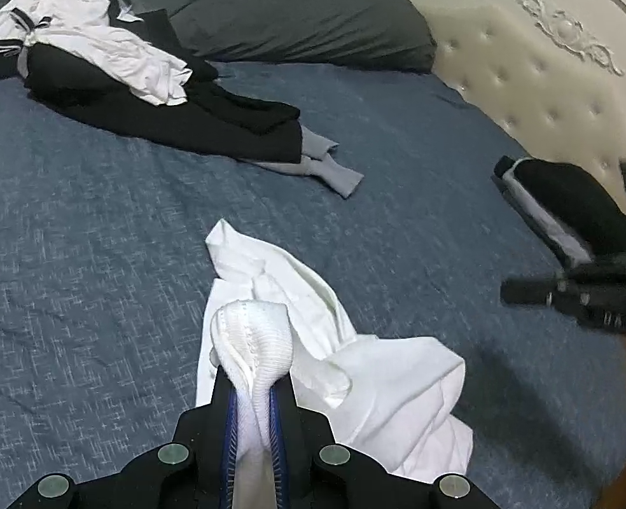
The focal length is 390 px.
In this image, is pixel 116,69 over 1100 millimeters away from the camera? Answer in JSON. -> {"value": false}
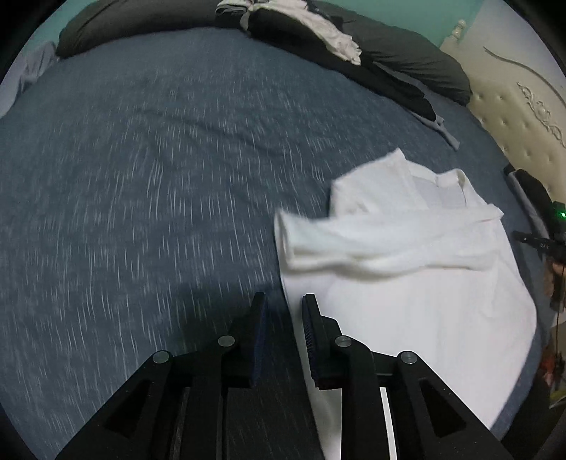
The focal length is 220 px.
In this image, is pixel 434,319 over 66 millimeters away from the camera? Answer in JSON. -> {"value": true}
